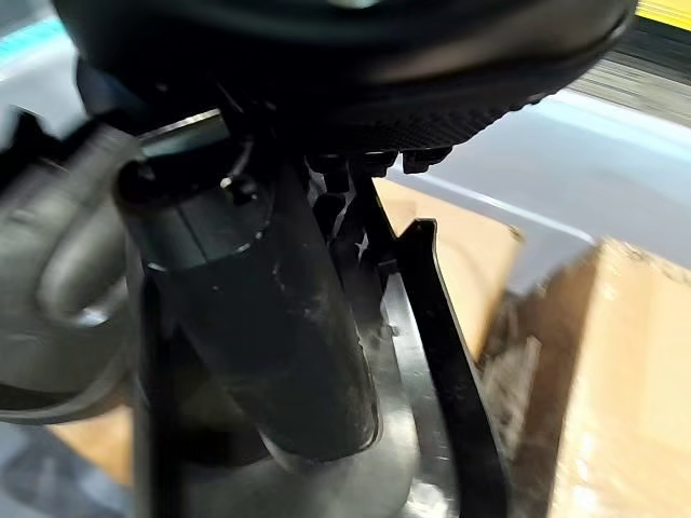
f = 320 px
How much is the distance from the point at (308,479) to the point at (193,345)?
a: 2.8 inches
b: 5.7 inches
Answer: a: 2.8 inches
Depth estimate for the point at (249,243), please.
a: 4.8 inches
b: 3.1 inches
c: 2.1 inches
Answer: c: 2.1 inches
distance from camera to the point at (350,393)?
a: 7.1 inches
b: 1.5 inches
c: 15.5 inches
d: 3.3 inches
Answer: d: 3.3 inches
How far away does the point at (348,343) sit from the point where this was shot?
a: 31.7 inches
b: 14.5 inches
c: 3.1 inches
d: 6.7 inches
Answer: c: 3.1 inches
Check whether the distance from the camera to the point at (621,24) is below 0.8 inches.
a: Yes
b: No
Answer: b: No
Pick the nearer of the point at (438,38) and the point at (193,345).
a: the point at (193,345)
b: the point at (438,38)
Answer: b: the point at (438,38)
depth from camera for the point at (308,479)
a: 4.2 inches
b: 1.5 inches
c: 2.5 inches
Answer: a: 4.2 inches
